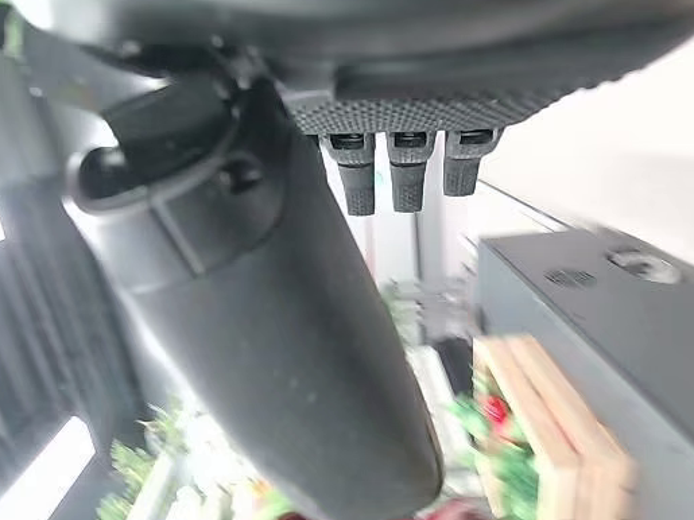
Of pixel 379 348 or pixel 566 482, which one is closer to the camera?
pixel 379 348

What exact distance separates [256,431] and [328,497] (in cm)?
2.7

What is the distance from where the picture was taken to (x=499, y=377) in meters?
0.872

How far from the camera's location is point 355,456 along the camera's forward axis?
85 millimetres

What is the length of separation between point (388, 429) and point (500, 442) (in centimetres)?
95.0

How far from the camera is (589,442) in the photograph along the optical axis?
693mm

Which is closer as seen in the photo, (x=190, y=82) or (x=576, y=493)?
(x=190, y=82)

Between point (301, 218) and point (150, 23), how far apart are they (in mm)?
30

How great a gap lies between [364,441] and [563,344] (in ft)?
2.879

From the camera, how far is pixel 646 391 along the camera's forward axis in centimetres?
62.3

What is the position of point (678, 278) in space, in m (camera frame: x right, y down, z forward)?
(0.768, 0.042, 0.916)

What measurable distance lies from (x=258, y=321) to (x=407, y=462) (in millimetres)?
56

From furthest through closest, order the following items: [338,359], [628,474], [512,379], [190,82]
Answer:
[512,379] > [628,474] > [338,359] > [190,82]

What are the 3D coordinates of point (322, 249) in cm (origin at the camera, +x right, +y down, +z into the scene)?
(-0.4, -0.2, 6.7)

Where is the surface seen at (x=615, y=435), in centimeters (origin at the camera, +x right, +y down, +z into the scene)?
(45.3, 29.7, 67.6)

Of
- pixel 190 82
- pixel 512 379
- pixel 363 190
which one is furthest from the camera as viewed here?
pixel 512 379

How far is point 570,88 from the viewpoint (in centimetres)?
6.0

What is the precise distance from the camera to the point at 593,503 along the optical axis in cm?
65.2

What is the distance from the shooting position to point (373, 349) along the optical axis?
0.081m

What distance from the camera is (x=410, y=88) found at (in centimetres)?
5.9

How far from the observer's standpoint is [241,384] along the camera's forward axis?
2.66 inches

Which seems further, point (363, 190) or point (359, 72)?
point (363, 190)

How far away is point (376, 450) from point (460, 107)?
71 millimetres
